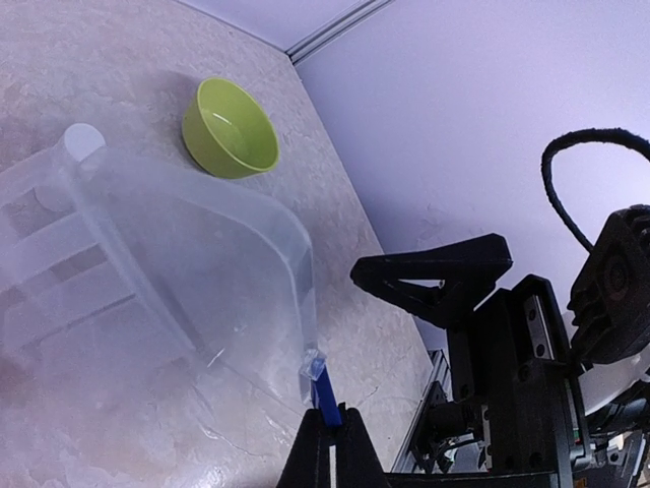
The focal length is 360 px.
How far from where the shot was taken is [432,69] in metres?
0.64

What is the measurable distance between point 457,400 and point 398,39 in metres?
0.71

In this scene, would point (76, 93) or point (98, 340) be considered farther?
point (76, 93)

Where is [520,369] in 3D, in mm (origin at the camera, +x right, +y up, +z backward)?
(88, -56, -139)

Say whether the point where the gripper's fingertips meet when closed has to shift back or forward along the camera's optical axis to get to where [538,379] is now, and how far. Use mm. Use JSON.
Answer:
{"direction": "forward", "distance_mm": 31}

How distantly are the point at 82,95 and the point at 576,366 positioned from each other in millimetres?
379

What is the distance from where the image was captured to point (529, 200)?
608mm

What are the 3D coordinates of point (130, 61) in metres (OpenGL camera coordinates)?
(-0.199, 0.187, -0.296)

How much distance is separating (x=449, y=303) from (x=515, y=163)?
560mm

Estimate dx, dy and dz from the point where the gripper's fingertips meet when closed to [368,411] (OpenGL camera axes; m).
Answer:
(0.050, -0.152, -0.311)

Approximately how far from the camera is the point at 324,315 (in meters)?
0.42

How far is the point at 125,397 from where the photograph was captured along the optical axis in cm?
18.7

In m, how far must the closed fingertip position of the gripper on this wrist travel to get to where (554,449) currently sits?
0.09

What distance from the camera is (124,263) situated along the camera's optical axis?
22.6 centimetres

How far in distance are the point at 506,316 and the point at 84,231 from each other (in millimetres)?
262

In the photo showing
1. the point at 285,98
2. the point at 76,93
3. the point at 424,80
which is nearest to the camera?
the point at 76,93

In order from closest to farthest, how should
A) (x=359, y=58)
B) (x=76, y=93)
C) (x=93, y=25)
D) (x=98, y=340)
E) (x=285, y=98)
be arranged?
(x=98, y=340), (x=76, y=93), (x=93, y=25), (x=285, y=98), (x=359, y=58)

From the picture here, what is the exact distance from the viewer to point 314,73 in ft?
2.47

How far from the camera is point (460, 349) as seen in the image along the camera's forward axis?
7.30 inches

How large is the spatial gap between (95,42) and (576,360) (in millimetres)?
438

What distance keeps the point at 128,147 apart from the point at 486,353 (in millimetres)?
301

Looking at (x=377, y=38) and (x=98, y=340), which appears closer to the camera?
(x=98, y=340)

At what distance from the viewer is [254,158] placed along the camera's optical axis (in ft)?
1.23

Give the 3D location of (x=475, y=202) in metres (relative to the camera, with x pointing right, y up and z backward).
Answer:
(0.292, 0.082, -0.655)

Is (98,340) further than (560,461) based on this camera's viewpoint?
Yes

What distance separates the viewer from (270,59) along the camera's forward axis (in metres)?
0.60

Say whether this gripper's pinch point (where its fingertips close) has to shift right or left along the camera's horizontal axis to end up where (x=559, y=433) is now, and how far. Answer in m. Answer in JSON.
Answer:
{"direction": "right", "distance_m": 0.089}
